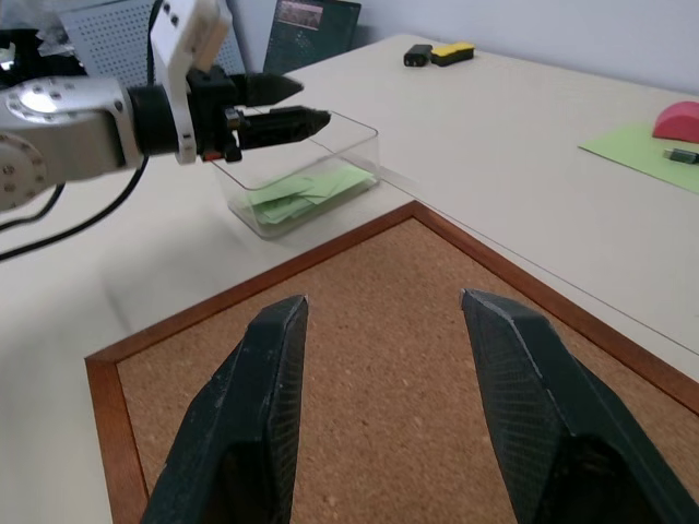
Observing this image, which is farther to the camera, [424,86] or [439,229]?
[424,86]

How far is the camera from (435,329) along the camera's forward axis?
0.282m

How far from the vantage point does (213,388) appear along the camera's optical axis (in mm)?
69

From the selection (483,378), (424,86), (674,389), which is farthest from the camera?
(424,86)

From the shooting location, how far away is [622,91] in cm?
56.7

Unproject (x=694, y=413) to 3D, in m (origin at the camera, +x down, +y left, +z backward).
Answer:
(0.078, -0.183, -0.221)

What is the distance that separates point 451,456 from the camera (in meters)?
0.219

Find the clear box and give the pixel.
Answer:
(360, 141)

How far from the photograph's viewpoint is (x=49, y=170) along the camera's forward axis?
271 millimetres

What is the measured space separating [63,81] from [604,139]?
515mm

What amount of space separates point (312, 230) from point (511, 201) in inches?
7.39

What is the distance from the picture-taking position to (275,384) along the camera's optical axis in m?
0.067

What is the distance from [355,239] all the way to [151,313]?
0.571ft

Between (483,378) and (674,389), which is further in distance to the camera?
(674,389)

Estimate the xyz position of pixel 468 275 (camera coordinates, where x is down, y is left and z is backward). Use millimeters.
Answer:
(9, -92, -316)

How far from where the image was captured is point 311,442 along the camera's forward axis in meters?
0.233

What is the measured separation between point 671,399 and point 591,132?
0.359 m

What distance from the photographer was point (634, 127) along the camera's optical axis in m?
0.489
